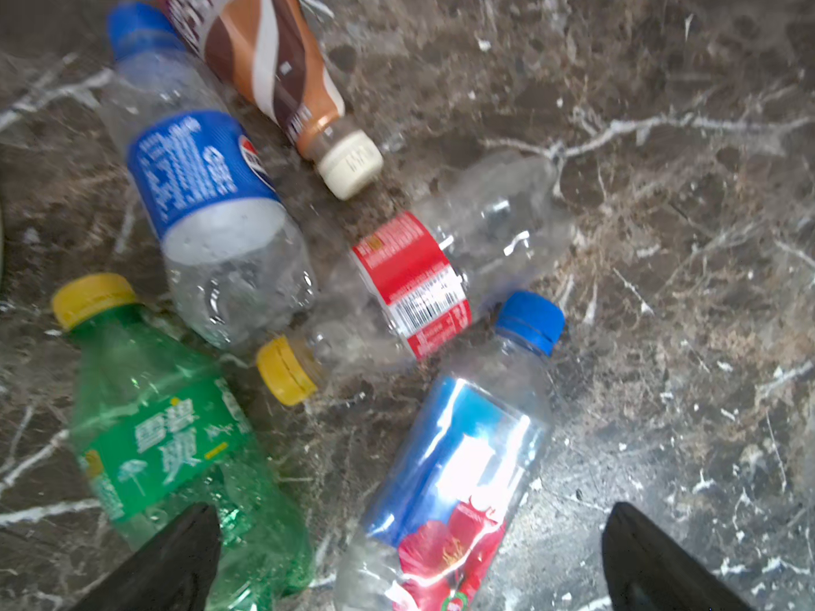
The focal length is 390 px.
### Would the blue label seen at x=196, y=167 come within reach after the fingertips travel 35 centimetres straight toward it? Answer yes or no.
Yes

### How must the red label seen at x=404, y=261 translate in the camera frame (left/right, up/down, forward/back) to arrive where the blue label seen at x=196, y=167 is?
Left 8.6 centimetres, then up 3.6 centimetres, then back 0.2 centimetres

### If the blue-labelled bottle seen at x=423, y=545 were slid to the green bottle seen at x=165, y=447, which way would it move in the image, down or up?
Up

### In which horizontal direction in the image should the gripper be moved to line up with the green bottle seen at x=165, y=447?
Left

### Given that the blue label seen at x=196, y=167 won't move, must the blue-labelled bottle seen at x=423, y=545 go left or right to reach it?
Left

